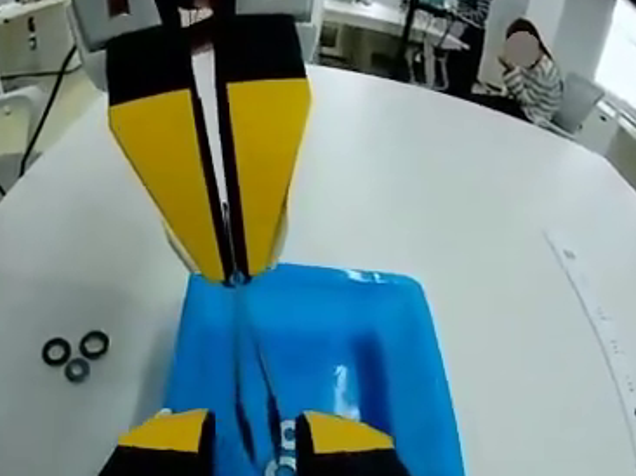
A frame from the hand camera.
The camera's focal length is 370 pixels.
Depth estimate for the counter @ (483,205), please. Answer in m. 0.389 meters
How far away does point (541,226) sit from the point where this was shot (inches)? 15.4 inches
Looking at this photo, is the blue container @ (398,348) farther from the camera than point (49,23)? No
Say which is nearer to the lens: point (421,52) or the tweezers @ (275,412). The tweezers @ (275,412)
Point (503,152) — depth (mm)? 543 millimeters
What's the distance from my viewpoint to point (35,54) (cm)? 237.4 centimeters
